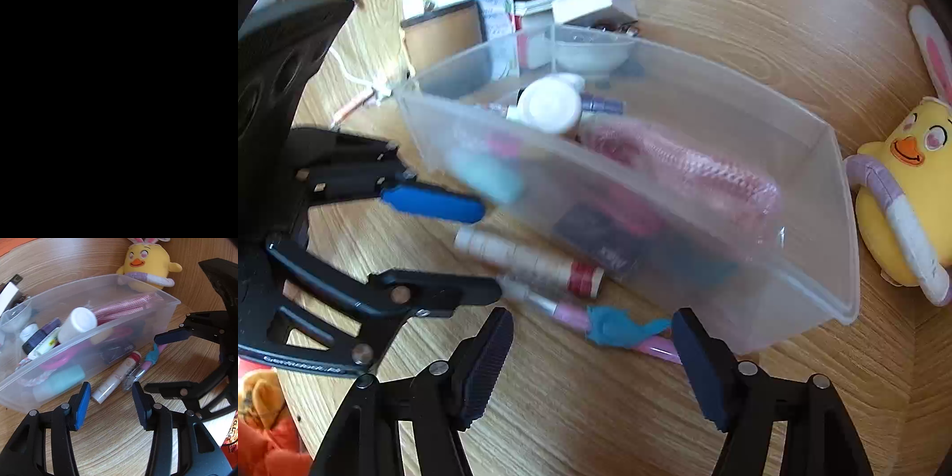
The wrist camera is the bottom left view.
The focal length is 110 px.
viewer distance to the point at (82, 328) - 9.3 cm
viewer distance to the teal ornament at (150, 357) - 15.3 cm
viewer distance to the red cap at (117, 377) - 13.4 cm
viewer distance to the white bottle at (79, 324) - 9.2 cm
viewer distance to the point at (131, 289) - 20.6 cm
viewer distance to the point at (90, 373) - 13.1 cm
